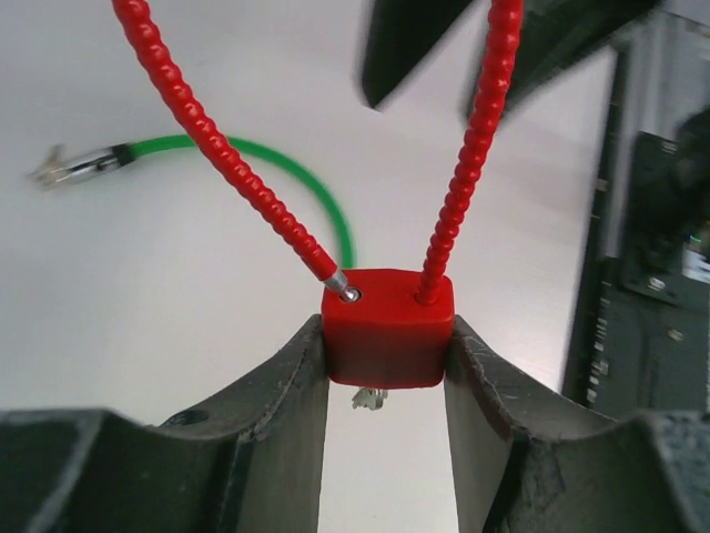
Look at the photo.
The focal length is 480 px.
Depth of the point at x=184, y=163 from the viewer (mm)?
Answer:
The camera is 479 mm from the point at x=184, y=163.
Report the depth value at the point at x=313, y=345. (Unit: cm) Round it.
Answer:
Looks like 12 cm.
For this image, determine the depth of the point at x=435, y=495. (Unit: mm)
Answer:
I'd estimate 394 mm.
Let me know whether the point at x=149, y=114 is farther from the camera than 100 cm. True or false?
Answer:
False.
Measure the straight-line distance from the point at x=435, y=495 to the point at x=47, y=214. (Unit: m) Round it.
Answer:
My estimate is 0.42 m.
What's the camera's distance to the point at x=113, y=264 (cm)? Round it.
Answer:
Looks like 44 cm.
